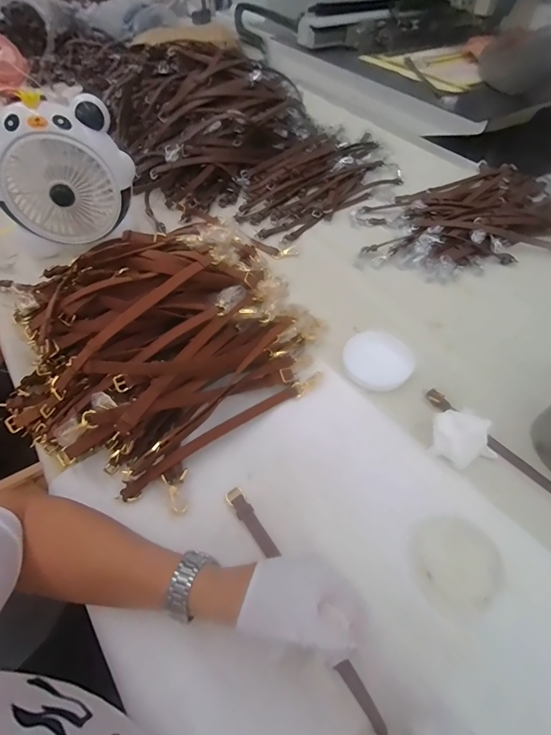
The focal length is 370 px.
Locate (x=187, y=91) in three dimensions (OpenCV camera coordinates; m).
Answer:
(-0.216, -0.680, 0.904)

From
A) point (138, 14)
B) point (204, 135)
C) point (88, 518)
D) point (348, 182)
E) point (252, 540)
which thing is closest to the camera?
point (88, 518)

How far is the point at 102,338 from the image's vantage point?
474mm

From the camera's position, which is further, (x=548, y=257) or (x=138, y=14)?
(x=138, y=14)

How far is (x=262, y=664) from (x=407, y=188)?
108.6 cm

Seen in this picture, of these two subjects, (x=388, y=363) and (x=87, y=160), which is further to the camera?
(x=87, y=160)

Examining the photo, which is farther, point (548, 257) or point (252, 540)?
point (548, 257)

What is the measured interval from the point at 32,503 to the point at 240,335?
0.33m

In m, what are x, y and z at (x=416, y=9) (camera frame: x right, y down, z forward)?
(0.575, -1.454, 1.495)

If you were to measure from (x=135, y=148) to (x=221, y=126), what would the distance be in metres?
0.23

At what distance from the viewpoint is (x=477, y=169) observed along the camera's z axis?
1.05 meters

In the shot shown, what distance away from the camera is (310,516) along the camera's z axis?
17.95 inches

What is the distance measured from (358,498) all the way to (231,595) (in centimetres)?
19.1

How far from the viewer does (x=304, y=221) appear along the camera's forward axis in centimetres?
89.3

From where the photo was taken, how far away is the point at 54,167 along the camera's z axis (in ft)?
2.28

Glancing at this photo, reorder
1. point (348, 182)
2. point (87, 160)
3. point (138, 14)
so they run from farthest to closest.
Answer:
point (138, 14) > point (348, 182) > point (87, 160)

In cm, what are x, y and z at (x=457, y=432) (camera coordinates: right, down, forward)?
(23.9, 8.5, 48.3)

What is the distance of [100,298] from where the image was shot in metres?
0.51

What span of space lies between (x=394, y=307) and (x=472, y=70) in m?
1.18

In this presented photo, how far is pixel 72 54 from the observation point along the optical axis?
1.46m

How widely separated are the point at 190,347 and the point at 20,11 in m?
1.99

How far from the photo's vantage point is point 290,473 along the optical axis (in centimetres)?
49.6

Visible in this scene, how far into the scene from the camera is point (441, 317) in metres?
0.71
